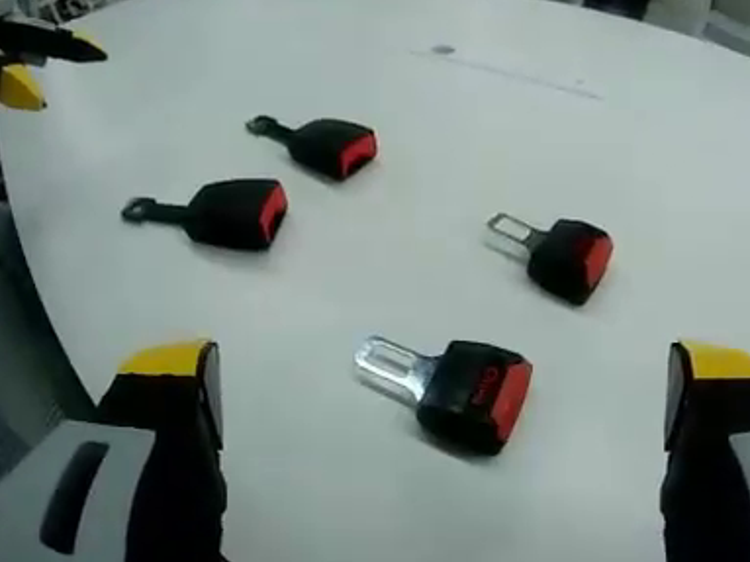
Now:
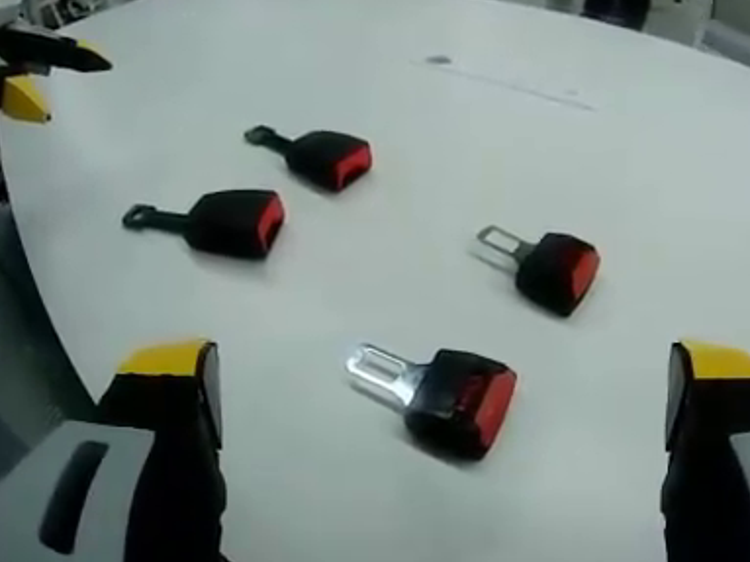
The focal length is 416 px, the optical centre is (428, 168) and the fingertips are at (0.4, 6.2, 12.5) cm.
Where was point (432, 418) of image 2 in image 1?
[445, 413]
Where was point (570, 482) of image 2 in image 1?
[587, 476]
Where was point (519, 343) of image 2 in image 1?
[533, 333]
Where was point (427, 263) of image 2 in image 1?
[436, 252]
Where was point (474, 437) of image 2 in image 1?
[491, 431]
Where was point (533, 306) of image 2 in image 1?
[545, 295]
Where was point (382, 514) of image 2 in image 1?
[394, 512]
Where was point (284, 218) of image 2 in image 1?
[287, 208]
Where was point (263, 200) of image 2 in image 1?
[265, 190]
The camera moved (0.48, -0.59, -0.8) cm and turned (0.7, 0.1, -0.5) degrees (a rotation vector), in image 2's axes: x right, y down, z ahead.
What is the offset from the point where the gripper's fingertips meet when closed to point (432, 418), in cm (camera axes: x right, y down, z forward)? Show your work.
Same point in image 1: (445, 413)
Lens distortion: too large to triangulate
Depth by eye ≈ 18.0 cm
Right of the camera ≈ 0.2 cm
Down from the camera ≈ 12.5 cm
Offset = (right, down, depth) − fingertips = (0.2, 12.5, 18.0) − (0.4, 6.2, 12.5) = (-0.2, 6.3, 5.5) cm
Would closing now pinch that exact spot? no
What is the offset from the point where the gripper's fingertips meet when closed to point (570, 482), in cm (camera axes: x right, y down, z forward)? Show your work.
Same point in image 1: (587, 476)
Lens distortion: too large to triangulate
Depth by eye ≈ 16.6 cm
Right of the camera ≈ 7.6 cm
Down from the camera ≈ 16.9 cm
Offset = (right, down, depth) − fingertips = (7.6, 16.9, 16.6) − (0.4, 6.2, 12.5) = (7.2, 10.7, 4.1) cm
Would closing now pinch that exact spot? no
